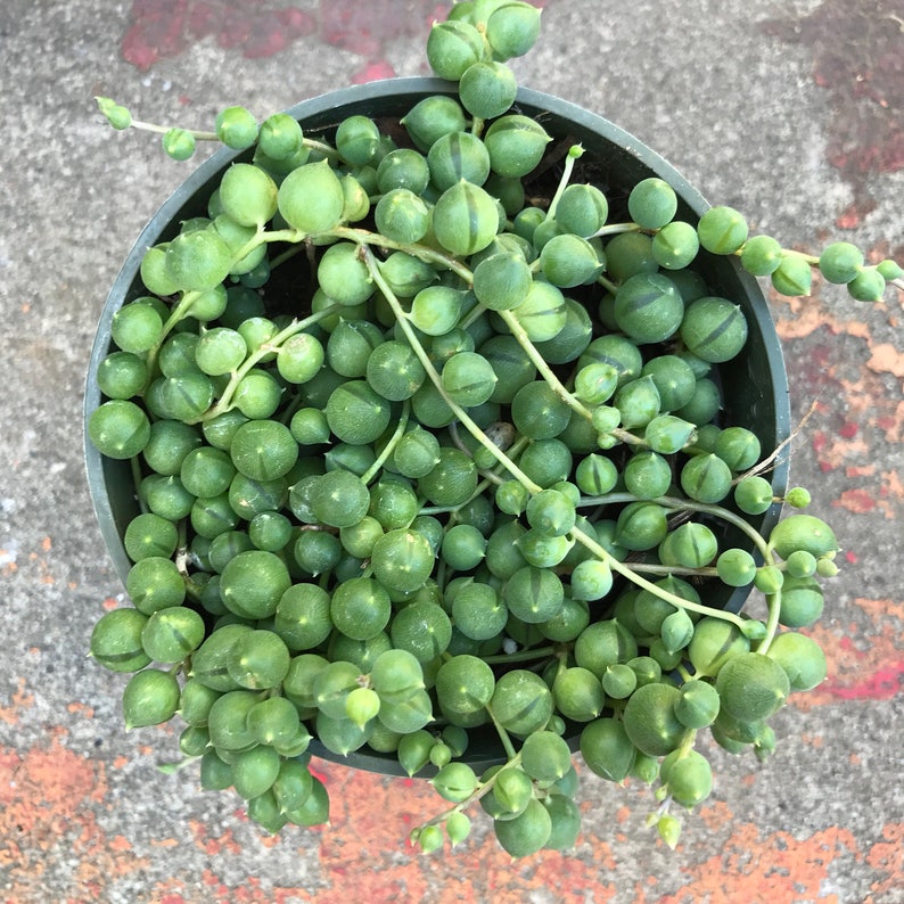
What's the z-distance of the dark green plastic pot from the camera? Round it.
22 centimetres.
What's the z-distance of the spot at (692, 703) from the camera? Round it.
18 centimetres.
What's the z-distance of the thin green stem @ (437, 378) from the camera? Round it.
19 centimetres.
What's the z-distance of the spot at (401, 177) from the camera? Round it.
19 centimetres.
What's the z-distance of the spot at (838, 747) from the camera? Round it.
28 centimetres.
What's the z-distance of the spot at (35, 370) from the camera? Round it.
27 centimetres.
